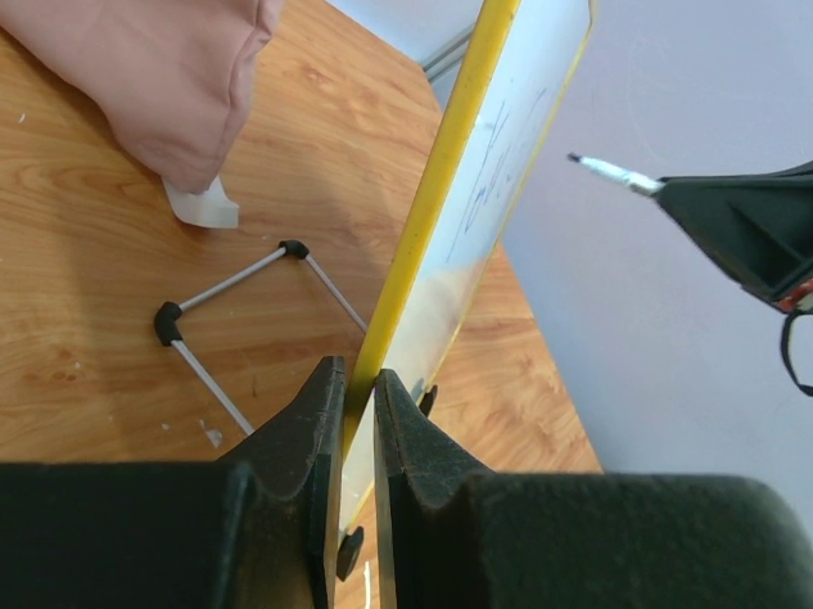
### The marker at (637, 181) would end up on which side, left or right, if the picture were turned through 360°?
Right

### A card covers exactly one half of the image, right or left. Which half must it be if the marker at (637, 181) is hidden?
Right

